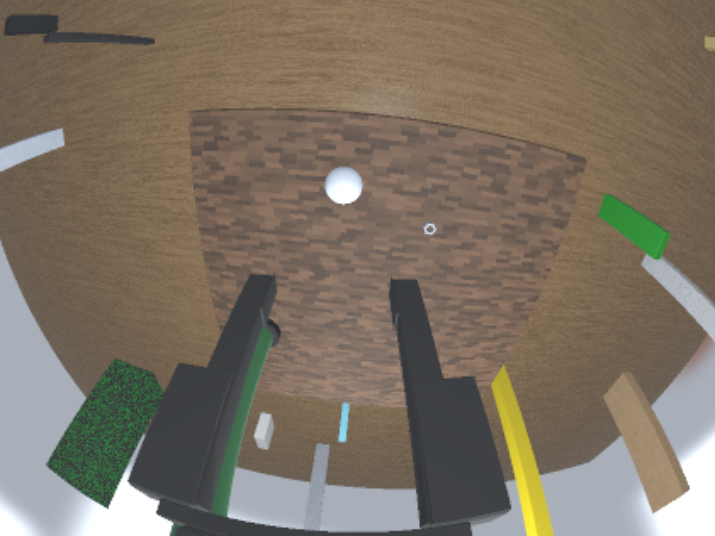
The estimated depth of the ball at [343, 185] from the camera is 17.1 inches.
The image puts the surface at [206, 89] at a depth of 46.9 inches.
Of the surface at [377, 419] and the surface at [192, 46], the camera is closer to the surface at [192, 46].
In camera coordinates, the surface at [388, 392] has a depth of 30.7 inches.
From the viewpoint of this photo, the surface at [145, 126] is 50.5 inches away.
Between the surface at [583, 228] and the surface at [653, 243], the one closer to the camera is the surface at [653, 243].
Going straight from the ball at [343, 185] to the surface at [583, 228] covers 67.2 inches.
